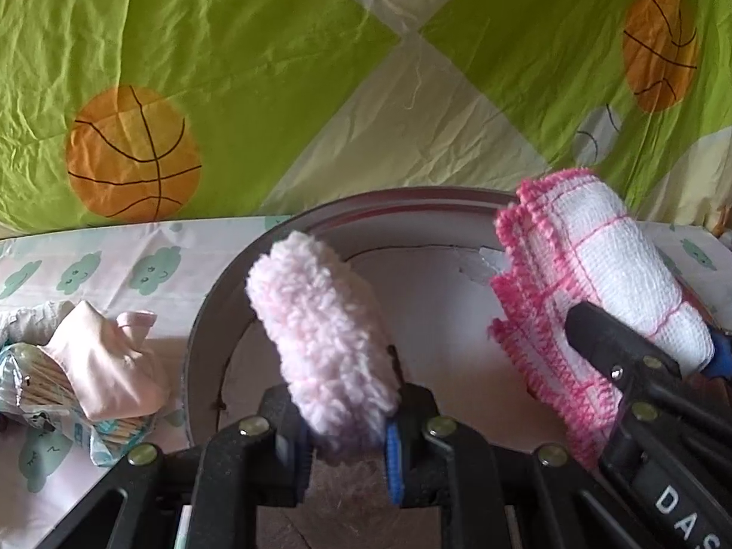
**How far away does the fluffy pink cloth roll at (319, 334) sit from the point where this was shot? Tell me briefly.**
Estimated at 8.7 centimeters.

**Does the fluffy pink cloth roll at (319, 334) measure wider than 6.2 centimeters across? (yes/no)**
No.

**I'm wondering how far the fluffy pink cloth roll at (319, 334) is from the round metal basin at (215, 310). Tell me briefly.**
Best guess: 8.4 centimeters.

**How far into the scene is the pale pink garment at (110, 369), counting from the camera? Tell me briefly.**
Somewhere near 14.3 centimeters.

